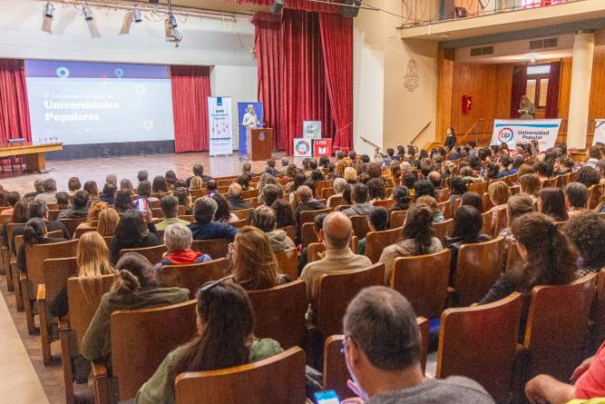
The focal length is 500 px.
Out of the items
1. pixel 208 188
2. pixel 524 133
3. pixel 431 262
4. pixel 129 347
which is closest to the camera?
pixel 129 347

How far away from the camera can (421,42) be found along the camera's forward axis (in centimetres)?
1383

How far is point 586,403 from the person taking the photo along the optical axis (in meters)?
1.16

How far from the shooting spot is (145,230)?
3.63 meters

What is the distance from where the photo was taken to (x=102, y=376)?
7.49 ft

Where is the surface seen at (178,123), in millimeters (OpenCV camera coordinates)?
(-3973, -2494, 15827)

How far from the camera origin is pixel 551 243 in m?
2.31

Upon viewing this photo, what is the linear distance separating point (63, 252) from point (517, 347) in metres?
3.08

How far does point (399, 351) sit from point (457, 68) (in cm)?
1543

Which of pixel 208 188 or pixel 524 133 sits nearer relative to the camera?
pixel 208 188

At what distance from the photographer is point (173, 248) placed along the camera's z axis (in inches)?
119

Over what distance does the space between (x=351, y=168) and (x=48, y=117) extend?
34.5 ft

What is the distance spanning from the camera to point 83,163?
43.5 ft

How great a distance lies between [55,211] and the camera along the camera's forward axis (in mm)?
5424

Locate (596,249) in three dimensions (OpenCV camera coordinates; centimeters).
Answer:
(157, 25, 267)

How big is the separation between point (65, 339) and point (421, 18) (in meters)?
13.2

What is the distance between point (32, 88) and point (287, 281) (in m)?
12.9

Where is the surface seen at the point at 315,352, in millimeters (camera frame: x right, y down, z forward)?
(69, 827, 2740)

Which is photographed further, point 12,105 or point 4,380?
point 12,105

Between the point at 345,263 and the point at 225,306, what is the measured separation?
125 cm

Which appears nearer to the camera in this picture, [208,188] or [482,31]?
[208,188]

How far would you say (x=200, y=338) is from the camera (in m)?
1.67

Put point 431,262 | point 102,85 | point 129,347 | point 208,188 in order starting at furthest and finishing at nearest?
point 102,85 → point 208,188 → point 431,262 → point 129,347
